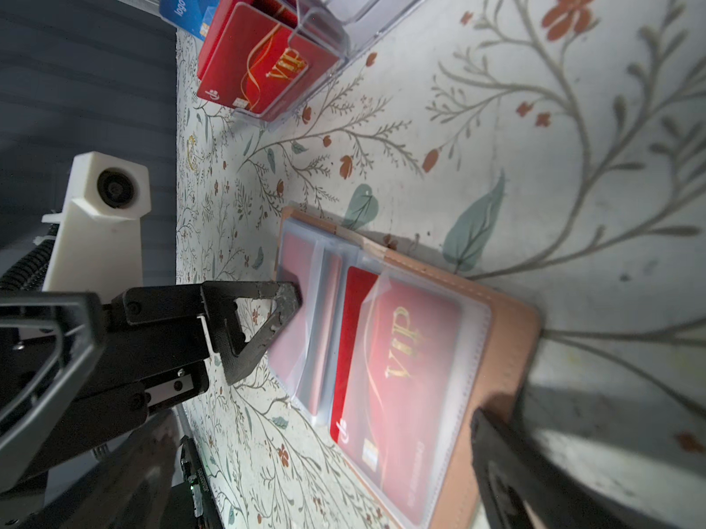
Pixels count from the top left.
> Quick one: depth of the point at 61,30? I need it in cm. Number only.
46.0
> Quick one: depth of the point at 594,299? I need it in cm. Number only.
8.2
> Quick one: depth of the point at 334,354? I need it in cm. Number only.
14.9
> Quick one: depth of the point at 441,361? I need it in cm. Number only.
10.8
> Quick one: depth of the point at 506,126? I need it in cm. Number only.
9.7
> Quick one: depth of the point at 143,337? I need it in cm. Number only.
16.0
